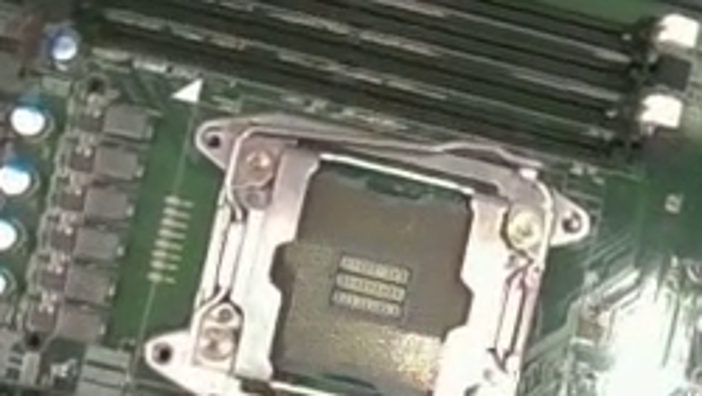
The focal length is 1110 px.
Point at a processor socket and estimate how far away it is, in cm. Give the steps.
Position in the image: (372, 285)
Endpoints: (209, 254), (532, 314)
Span in pixels = sqrt((532 - 209)**2 + (314 - 254)**2) = 329 px
Real span ~ 8.4 cm
Depth = focal length * real span / span in pixels = 1110 * 8.4 / 329 = 28.3 cm
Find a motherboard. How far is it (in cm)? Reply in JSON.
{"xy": [282, 304], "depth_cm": 28.1}
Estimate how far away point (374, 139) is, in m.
0.28
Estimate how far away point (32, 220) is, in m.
0.28
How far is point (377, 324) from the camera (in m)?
0.28
